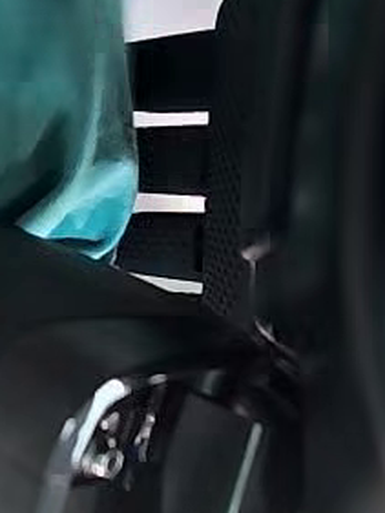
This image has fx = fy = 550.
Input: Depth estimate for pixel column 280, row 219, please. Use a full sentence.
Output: Seen from the camera, pixel column 280, row 219 lies at a depth of 6.7 cm.
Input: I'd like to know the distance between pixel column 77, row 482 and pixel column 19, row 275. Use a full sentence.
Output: The 3D distance between pixel column 77, row 482 and pixel column 19, row 275 comes to 2.6 cm.
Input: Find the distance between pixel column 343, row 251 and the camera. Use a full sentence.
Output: The estimated depth of pixel column 343, row 251 from the camera is 5.7 cm.
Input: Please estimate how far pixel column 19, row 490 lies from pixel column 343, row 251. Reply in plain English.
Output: Straight-line distance, pixel column 19, row 490 to pixel column 343, row 251: 4.1 cm.
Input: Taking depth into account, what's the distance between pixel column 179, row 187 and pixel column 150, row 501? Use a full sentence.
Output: Between pixel column 179, row 187 and pixel column 150, row 501, the distance is 7.1 cm.
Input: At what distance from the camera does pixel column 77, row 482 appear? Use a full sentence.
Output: The range from the camera to pixel column 77, row 482 is 6.1 cm.
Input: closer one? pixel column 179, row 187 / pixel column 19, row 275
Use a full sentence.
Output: Comparing how far pixel column 179, row 187 and pixel column 19, row 275 are from the camera, the nearer is pixel column 19, row 275.
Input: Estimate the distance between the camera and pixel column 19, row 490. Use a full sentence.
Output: The depth of pixel column 19, row 490 is 5.8 cm.
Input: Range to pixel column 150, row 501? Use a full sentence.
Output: In camera coordinates, pixel column 150, row 501 has a depth of 6.9 cm.
